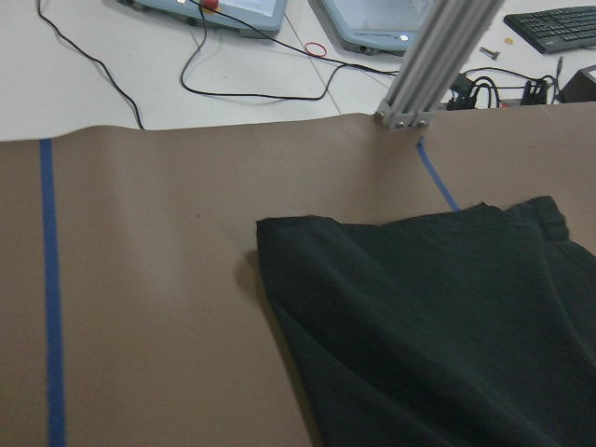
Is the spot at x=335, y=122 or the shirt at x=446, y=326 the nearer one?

the shirt at x=446, y=326

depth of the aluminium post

about 466mm

